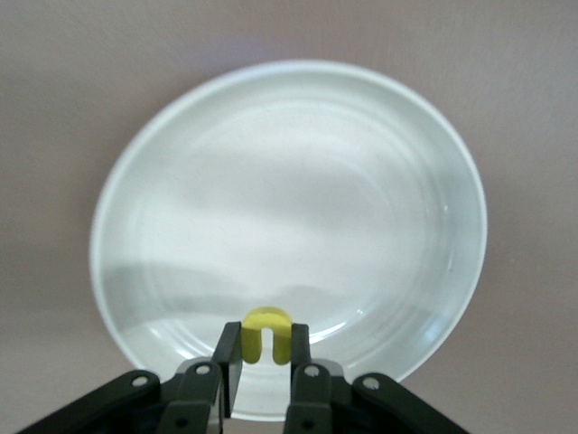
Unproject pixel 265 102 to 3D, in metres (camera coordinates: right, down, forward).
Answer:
(-0.012, -0.052, 0.157)

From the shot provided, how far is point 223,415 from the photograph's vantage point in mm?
123

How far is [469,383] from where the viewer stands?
0.835 feet

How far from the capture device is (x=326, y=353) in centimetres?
21.8

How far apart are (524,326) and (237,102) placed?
0.800 ft

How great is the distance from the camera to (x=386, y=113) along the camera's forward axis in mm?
163

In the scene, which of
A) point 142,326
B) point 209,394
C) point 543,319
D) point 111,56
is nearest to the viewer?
point 209,394

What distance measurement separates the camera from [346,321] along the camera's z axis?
21.3 centimetres

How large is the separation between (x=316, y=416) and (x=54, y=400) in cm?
20.1

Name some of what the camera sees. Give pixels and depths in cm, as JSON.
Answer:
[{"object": "beige plate", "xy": [289, 180], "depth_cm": 17.8}]

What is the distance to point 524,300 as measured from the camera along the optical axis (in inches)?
9.26

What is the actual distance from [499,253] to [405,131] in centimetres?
11.2

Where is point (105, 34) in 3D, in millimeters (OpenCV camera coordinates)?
(-80, -79, 149)

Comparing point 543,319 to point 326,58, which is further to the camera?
point 543,319

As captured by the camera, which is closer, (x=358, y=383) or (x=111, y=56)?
(x=358, y=383)

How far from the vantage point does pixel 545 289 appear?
0.769 feet

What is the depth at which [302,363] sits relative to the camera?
12.3 centimetres

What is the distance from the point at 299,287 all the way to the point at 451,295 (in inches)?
3.45
